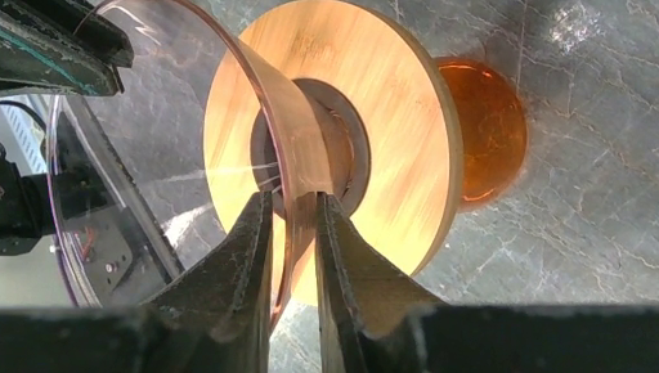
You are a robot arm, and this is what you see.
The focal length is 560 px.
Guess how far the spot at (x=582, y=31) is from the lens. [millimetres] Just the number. 279
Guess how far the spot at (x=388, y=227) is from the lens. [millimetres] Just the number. 198
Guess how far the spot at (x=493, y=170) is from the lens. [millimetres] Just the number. 316
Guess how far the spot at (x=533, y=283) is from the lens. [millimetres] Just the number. 316
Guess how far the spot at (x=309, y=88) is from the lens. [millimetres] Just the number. 209
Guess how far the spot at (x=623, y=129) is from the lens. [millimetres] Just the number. 276
